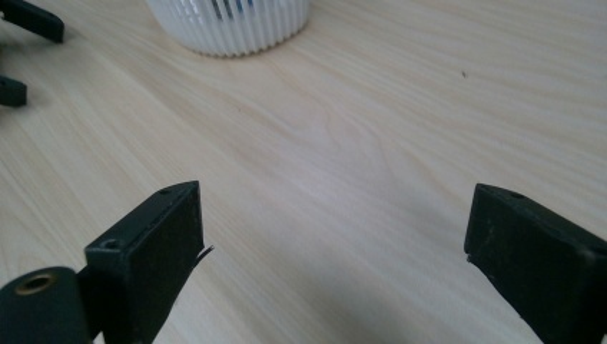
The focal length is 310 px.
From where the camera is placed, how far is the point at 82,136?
22.0cm

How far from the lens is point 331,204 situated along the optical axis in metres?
0.173

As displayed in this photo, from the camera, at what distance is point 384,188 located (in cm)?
17.5

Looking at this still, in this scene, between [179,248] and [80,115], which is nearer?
[179,248]

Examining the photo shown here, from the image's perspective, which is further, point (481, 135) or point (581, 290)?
point (481, 135)

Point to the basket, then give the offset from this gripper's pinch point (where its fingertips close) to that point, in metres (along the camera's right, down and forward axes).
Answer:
(229,25), offset (-0.062, -0.115, 0.112)

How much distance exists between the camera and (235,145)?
20.2 centimetres

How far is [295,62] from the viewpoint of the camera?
0.791 feet

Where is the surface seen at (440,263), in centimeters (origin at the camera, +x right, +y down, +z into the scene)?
(6.7, 4.4, 15.1)

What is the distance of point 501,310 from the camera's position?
0.137 meters

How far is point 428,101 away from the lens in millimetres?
207

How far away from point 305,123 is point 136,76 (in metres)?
0.150

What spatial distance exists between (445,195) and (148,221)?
0.151 metres

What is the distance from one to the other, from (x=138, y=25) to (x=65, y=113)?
0.374 ft

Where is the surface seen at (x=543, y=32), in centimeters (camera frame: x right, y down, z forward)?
(18.2, -10.6, 23.3)

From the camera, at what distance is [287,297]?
14.9cm

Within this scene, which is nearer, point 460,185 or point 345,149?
point 460,185

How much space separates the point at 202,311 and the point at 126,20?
0.288m
